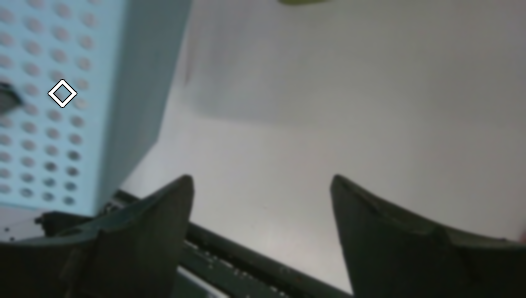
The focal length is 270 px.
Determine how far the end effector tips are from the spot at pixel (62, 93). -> Distance from the fingertips to the spot at pixel (62, 93): 0.165m.
